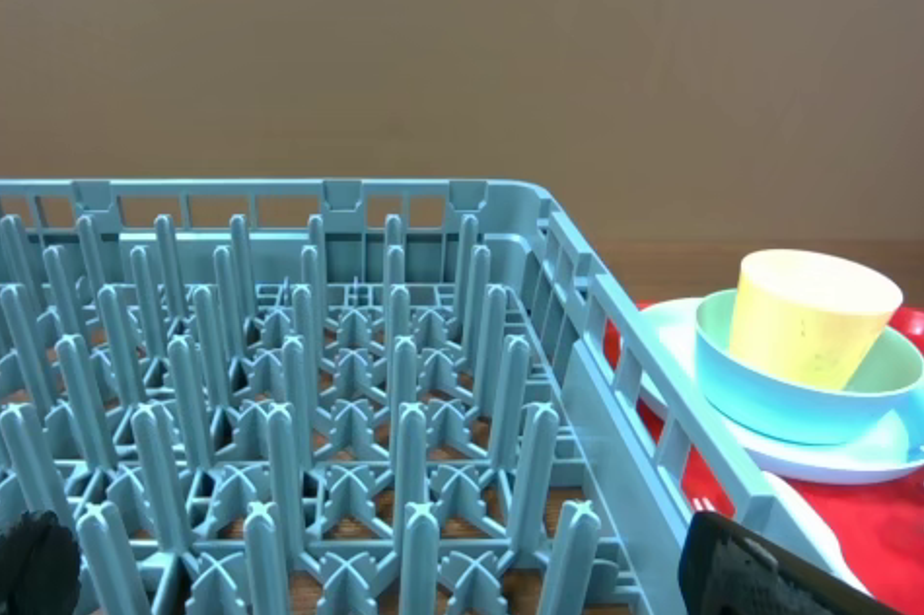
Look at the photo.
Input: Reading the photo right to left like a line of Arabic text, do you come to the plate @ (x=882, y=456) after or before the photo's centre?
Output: before
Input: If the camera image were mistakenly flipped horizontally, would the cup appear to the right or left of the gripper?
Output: left
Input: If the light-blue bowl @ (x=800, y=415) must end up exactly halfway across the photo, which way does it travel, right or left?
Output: left
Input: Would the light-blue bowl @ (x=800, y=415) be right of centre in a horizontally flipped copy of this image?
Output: no
